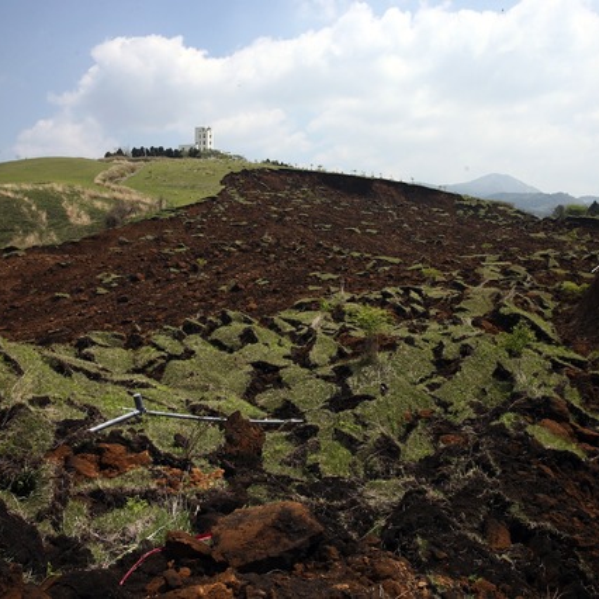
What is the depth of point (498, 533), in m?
4.830
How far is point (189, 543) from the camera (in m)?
3.740
